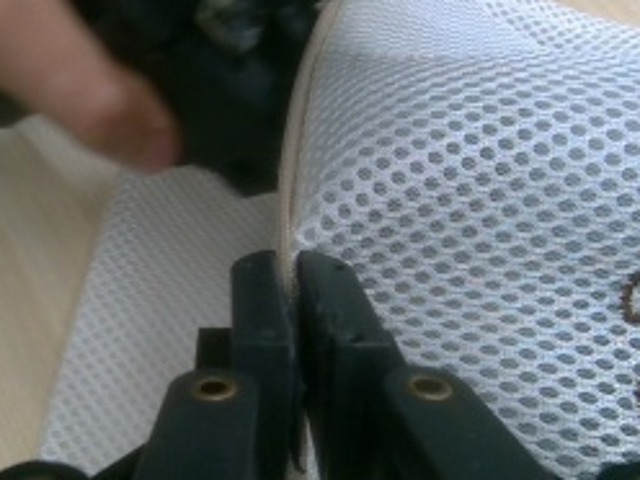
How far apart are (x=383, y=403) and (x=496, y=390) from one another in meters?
0.09

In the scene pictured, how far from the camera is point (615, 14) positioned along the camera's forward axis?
35.0 cm

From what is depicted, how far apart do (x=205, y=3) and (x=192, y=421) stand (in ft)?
0.31

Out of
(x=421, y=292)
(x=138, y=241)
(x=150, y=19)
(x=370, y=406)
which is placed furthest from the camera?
(x=138, y=241)

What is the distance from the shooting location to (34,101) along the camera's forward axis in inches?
4.62

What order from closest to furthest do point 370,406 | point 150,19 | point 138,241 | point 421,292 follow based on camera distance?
point 370,406 → point 150,19 → point 421,292 → point 138,241

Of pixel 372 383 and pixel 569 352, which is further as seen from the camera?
pixel 569 352

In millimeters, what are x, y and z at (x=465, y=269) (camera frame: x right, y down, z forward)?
(40, 8, 164)

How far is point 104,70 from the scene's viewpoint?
0.393 feet

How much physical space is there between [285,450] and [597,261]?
12.8 cm

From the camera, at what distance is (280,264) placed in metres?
0.11

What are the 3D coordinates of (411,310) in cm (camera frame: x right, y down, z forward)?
(2.4, 2.0, 15.9)

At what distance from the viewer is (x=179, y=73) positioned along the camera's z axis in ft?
0.42

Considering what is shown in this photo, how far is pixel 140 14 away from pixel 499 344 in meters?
0.12

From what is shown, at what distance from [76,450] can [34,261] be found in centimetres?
6.7

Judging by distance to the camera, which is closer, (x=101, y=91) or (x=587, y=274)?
(x=101, y=91)

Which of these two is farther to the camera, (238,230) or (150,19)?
(238,230)

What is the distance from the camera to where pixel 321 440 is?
7.9 centimetres

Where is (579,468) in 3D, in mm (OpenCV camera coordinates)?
(63, 56, 146)

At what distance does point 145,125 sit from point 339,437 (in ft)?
0.29

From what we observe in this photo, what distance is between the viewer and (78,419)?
165 millimetres

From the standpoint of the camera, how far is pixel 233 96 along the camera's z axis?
13.4 centimetres

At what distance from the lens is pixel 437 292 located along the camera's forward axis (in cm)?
16.1
